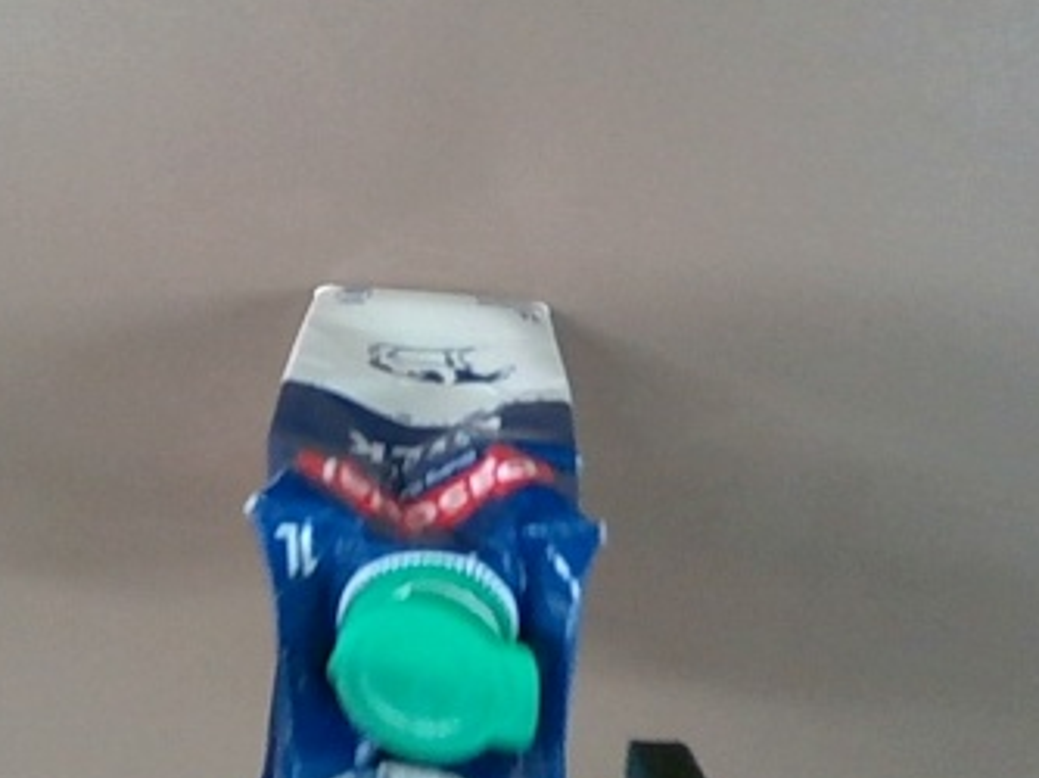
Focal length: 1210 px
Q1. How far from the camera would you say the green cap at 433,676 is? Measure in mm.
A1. The camera is 201 mm from the green cap at 433,676.

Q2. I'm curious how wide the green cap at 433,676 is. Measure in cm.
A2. Something like 3.3 cm.

